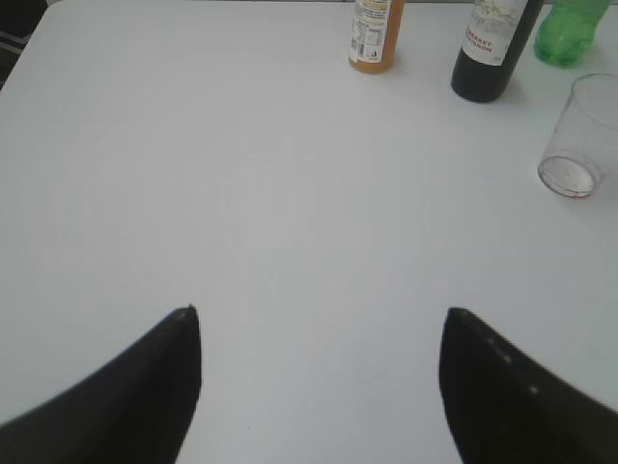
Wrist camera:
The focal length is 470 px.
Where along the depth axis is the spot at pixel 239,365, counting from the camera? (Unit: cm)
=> Estimated at 32.6 cm.
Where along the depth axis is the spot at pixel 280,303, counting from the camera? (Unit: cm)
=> Estimated at 35.8 cm.
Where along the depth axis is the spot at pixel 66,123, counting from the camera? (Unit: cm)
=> Estimated at 46.1 cm.
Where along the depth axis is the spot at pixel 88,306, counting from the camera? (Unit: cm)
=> Estimated at 34.7 cm.
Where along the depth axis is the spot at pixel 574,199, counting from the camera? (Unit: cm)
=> Estimated at 43.4 cm.
